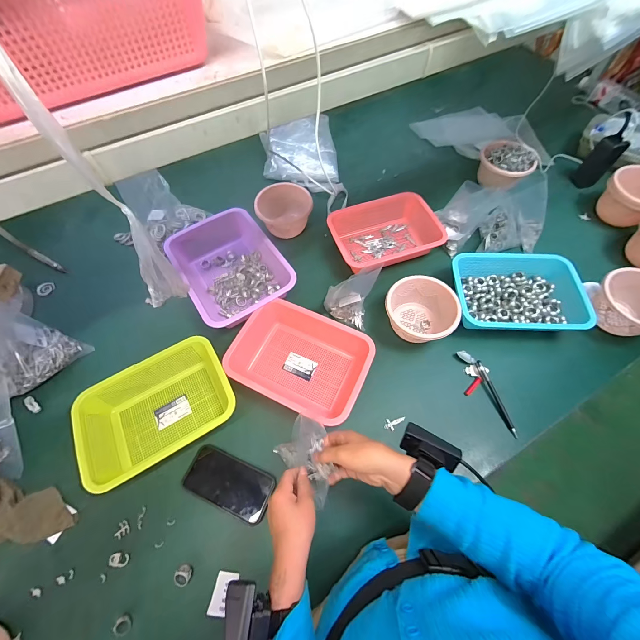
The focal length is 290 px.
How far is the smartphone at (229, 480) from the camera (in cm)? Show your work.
Edges: (190, 465), (267, 503)
True size across the view ~ 16.0 cm
Apparent size = sqrt((267 - 190)**2 + (503 - 465)**2) = 86 px
Depth = focal length * true size / apparent size = 290 * 16.0 / 86 = 54.0 cm
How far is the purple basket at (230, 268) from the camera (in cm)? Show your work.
Edges: (191, 225), (244, 321)
True size across the view ~ 27.0 cm
Apparent size = sqrt((244 - 191)**2 + (321 - 225)**2) = 110 px
Depth = focal length * true size / apparent size = 290 * 27.0 / 110 = 71.2 cm
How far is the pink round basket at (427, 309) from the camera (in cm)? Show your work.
Edges: (385, 309), (461, 309)
True size across the view ~ 16.6 cm
Apparent size = 461 - 385 = 76 px
Depth = focal length * true size / apparent size = 290 * 16.6 / 76 = 63.3 cm
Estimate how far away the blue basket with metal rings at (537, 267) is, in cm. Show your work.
Edges: (456, 293), (588, 295)
True size across the view ~ 30.1 cm
Apparent size = sqrt((588 - 456)**2 + (295 - 293)**2) = 132 px
Depth = focal length * true size / apparent size = 290 * 30.1 / 132 = 66.1 cm
